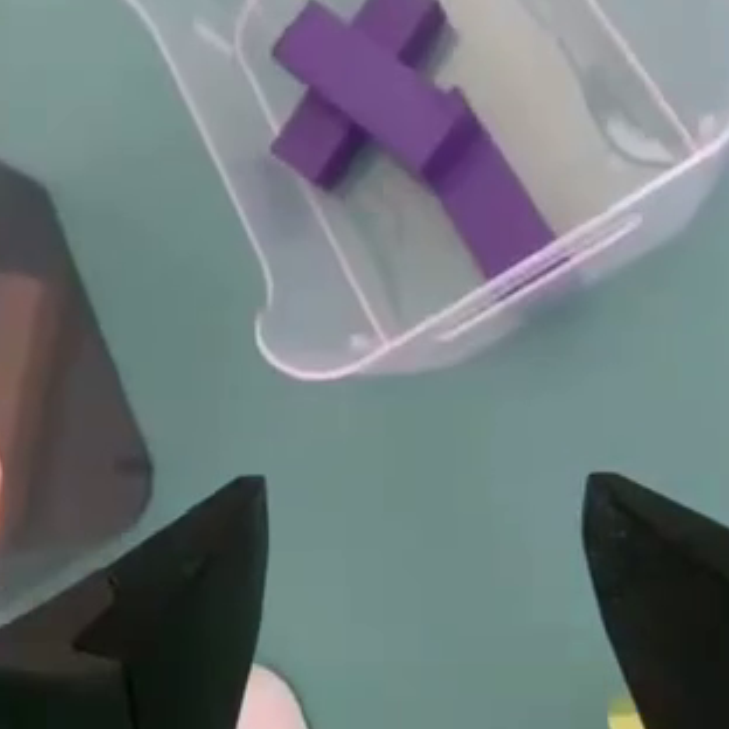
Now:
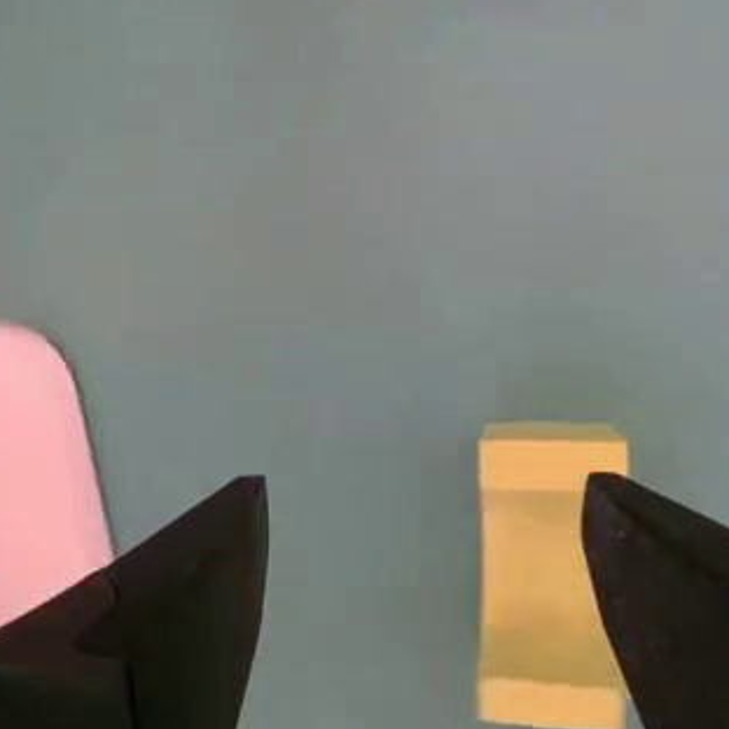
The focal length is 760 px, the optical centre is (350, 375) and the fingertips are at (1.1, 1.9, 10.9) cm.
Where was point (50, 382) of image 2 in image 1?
[277, 705]
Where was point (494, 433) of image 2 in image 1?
[616, 713]
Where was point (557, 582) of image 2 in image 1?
out of view
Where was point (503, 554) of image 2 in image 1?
out of view
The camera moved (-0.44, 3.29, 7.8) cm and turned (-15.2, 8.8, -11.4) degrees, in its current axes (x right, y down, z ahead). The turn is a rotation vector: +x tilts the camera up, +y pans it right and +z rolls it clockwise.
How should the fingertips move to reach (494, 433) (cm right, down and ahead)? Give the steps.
In image 1: (616, 713)
Lens distortion: small
Corrected for the turn = (616, 713) rotated by (15.2, -8.8, 11.4) degrees = (431, 515)
Shift in y = 515 - 433 = 82 px
Pixels from centre = 515 - 375 = 140 px
Depth = (focal length * move down - pixels from centre * move ahead) / shift = (760 * 3.29 - 140 * 7.8) / 82 = (2500.4 - 1092) / 82 = 1408.4 / 82 = 17.2 cm
Right of the camera = (x - centre x) * depth / focal length = (494 - 350) * 17.2 / 760 = 3.3 cm
Down from the camera = (y - centre y) * depth / focal length = (433 - 375) * 17.2 / 760 = 1.3 cm
Offset = (right, down, depth) - fingertips = (3.3, 1.3, 17.2) - (1.1, 1.9, 10.9) = (2.2, -0.6, 6.3) cm
Between the fingers? no
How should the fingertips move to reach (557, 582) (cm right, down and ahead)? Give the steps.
In image 1: out of view, so can't triangulate
Depth ≈ 15.8 cm
Right of the camera = (x - centre x) * depth / focal length = (557 - 350) * 15.8 / 760 = 4.3 cm
Down from the camera = (y - centre y) * depth / focal length = (582 - 375) * 15.8 / 760 = 4.3 cm
Offset = (right, down, depth) - fingertips = (4.3, 4.3, 15.8) - (1.1, 1.9, 10.9) = (3.2, 2.4, 4.9) cm
Between the fingers? no
